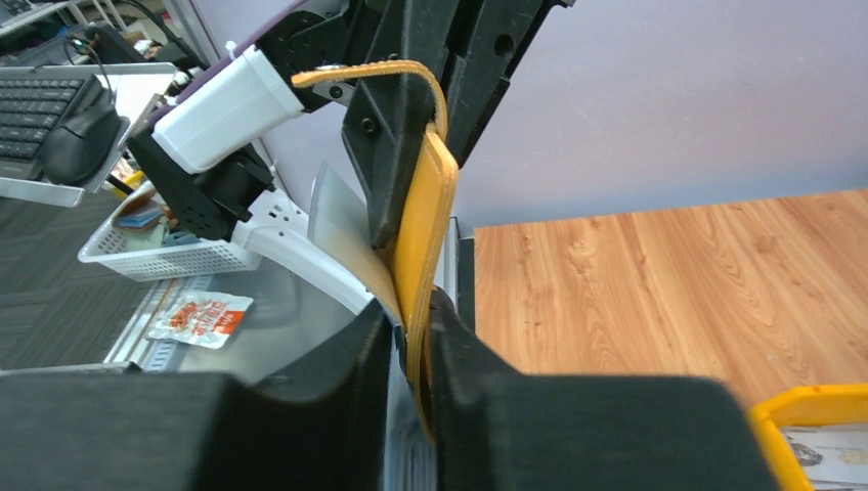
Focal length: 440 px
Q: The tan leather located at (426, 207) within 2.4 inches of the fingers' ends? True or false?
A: True
